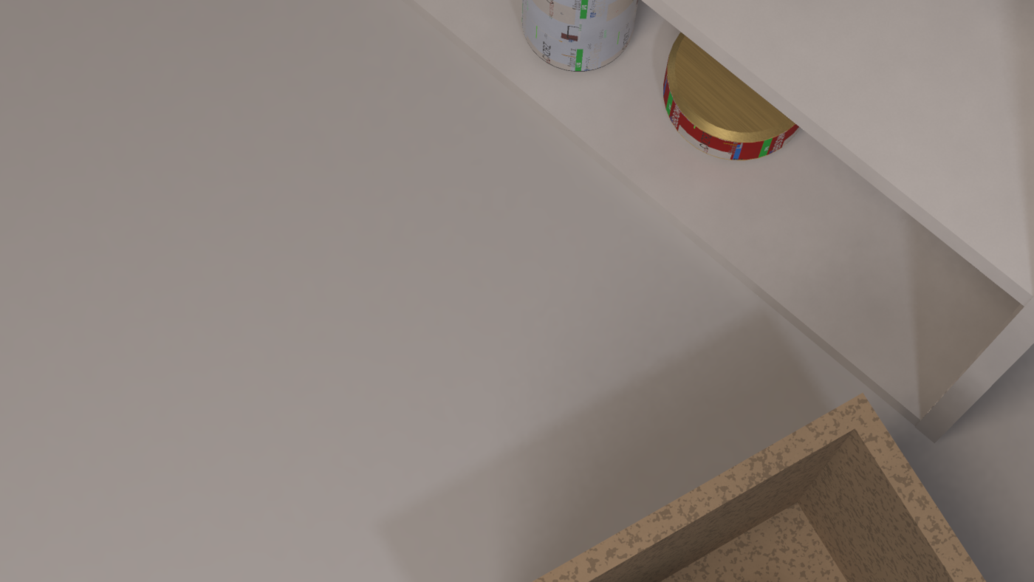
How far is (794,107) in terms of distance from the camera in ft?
2.630

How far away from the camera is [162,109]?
1.049 m

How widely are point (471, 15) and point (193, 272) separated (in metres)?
0.222

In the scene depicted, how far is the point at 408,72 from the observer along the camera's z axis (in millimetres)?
1058

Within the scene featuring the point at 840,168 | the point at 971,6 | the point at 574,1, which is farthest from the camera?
the point at 840,168

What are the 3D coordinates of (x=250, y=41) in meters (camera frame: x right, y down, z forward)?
(-0.159, -0.148, 1.063)

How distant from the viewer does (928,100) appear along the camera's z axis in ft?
2.632

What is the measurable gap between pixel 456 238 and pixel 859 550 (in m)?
0.289

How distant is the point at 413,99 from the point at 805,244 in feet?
0.800

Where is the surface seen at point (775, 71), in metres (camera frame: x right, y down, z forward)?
(0.117, -0.099, 0.806)

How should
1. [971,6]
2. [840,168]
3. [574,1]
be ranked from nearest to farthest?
[971,6] < [574,1] < [840,168]

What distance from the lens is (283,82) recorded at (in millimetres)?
1055

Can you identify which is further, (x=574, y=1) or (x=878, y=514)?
(x=574, y=1)

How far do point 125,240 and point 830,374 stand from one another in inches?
16.04

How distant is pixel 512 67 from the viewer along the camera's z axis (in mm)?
1045

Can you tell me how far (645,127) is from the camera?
103.3 cm

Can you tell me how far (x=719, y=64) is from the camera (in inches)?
39.68

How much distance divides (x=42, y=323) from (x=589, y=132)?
329 millimetres

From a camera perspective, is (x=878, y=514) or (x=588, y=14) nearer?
(x=878, y=514)

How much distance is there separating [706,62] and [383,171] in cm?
19.6

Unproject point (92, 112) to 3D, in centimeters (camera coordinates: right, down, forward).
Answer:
(-24.9, -10.5, 104.8)

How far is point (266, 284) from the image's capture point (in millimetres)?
1016

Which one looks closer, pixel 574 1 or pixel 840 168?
pixel 574 1
